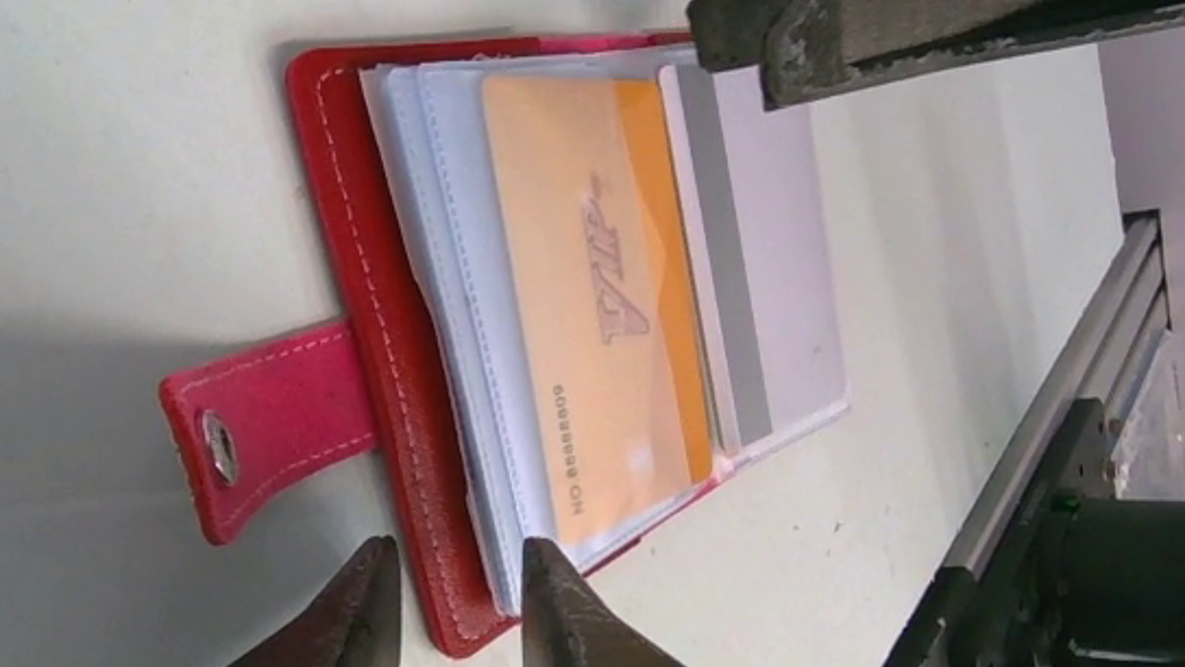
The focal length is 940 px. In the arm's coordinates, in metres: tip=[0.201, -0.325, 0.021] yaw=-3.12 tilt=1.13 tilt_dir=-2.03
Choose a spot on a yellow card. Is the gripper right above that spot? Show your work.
Yellow card: pixel (576, 127)
Spot straight below the gripper: (395, 555)
Gap right in the image ≈ 0.035 m
Gap up in the image ≈ 0.080 m
Image right, in the arm's axes = (cos(yaw), sin(yaw)) = (cos(-3.12), sin(-3.12)) = (-1.000, -0.022)
Image up, in the arm's axes = (-sin(yaw), cos(yaw)) = (0.022, -1.000)
Move = gap right * image right + gap up * image up = 0.035 * (-1.000, -0.022) + 0.080 * (0.022, -1.000) = (-0.033, -0.081) m
Target = tip + move = (0.201, -0.325) + (-0.033, -0.081) = (0.168, -0.406) m
Length of the move = sqrt((-0.033)^2 + (-0.081)^2) = 0.087 m
Lined up (within 0.02 m)? 0.087 >= 0.02, so no
